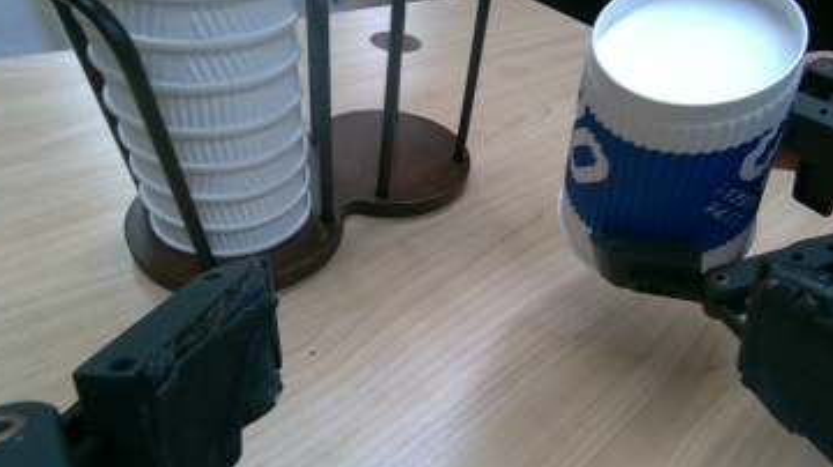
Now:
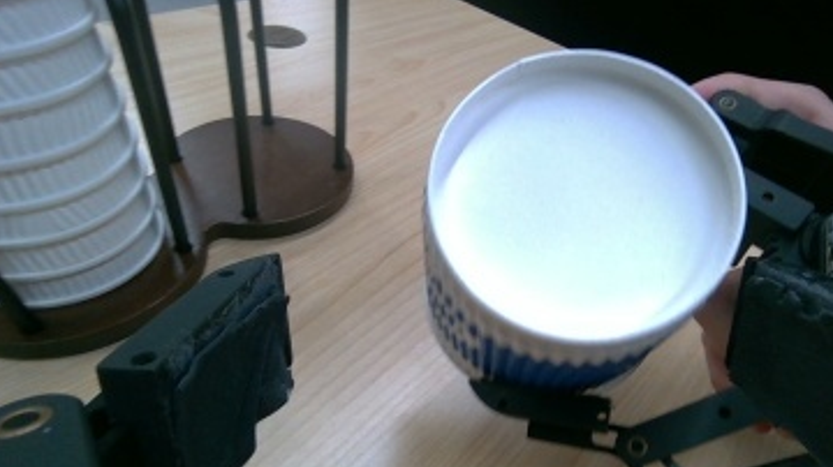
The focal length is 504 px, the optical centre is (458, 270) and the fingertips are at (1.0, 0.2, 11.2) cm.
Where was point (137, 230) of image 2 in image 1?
[296, 198]
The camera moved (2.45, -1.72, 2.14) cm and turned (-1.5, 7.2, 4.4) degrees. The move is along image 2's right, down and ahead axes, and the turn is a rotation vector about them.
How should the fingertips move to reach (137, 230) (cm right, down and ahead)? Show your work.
Same point in image 1: (296, 198)
Lens distortion: small
With the camera's turn undone = (296, 198) rotated by (1.5, -7.2, -4.4) degrees = (216, 196)
Shift in x = 216 - 137 = 79 px
Pixels from centre = 216 - 458 = -242 px
Depth = (focal length * move right - pixels from centre * move ahead) / shift = (504 * 2.45 - (-242) * 2.14) / 79 = (1234.8 - (-517.88)) / 79 = 1752.68 / 79 = 22.2 cm
Right of the camera: about -14.3 cm
Down from the camera: about -1.8 cm
Offset = (right, down, depth) - fingertips = (-14.3, -1.8, 22.2) - (1.0, 0.2, 11.2) = (-15.3, -2.0, 11.0) cm
Would the fingertips close on that exact spot? no
